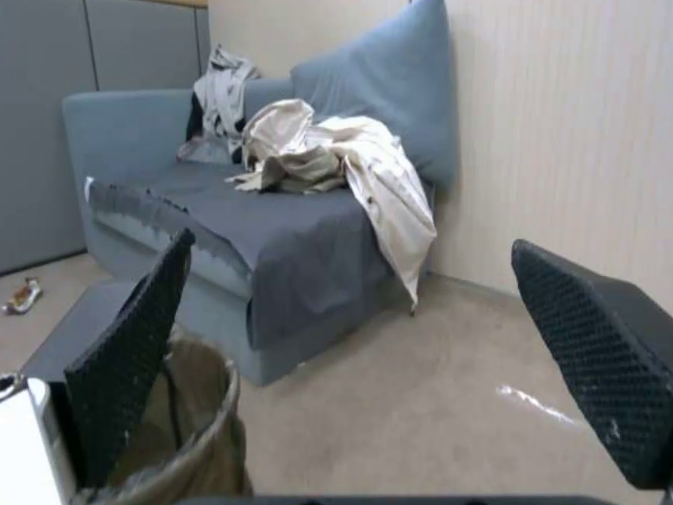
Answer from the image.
Query: I'm checking: point (526, 132) further than 2000 mm from the camera?
Result: No
Query: How far is point (211, 456) from me, looking through this camera? Use millimeters. Number only.
Result: 341
Query: How long would a straight line from point (292, 427) to point (18, 114) be? Use millimeters. Number only.
Result: 1581
Query: Which one is more distant from the lens: point (324, 449) or point (18, 114)?
Result: point (18, 114)
Query: the depth at point (418, 183)? Use millimeters. Number only.
Result: 1076
